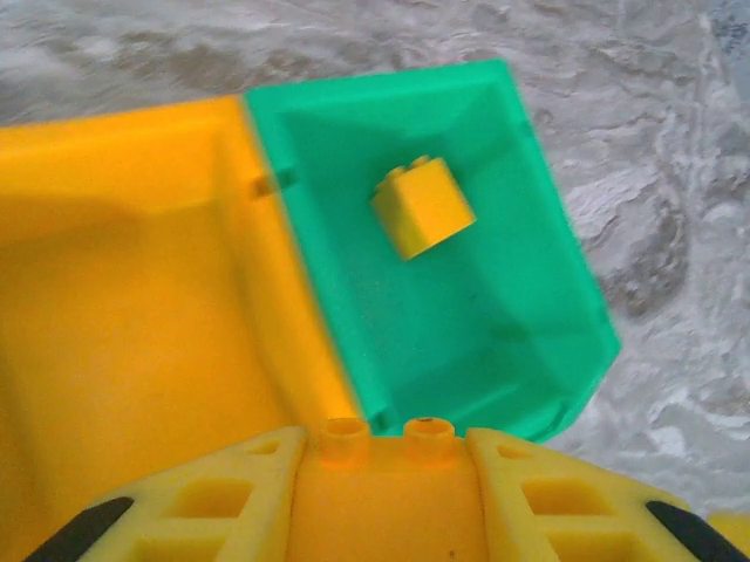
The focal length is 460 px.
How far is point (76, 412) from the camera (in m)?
0.187
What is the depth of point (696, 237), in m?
0.352
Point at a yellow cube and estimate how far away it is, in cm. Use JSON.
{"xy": [420, 205], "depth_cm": 22.7}
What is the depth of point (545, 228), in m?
0.205
